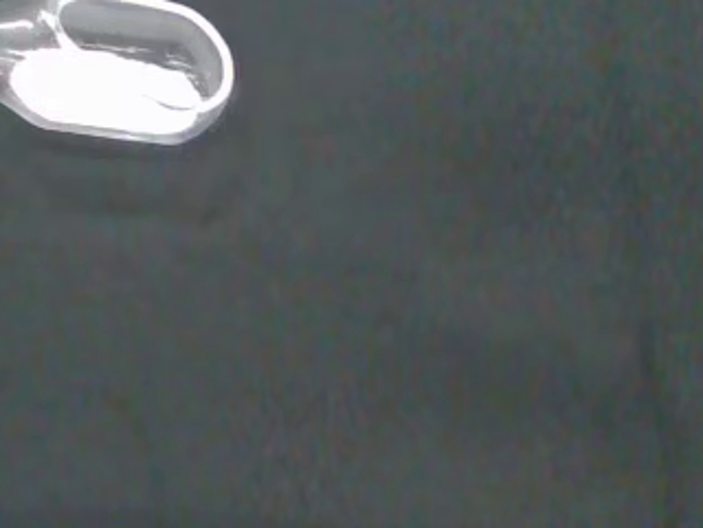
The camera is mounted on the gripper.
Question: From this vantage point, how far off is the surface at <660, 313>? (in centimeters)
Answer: 33.7 cm

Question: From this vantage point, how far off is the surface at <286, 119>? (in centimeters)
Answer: 35.1 cm

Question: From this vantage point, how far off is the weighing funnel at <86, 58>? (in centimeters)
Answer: 34.0 cm

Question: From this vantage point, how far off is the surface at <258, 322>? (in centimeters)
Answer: 32.1 cm

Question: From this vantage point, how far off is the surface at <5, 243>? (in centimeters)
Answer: 32.2 cm

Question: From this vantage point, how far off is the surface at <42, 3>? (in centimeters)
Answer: 33.7 cm

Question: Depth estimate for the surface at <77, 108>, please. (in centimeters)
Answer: 33.8 cm

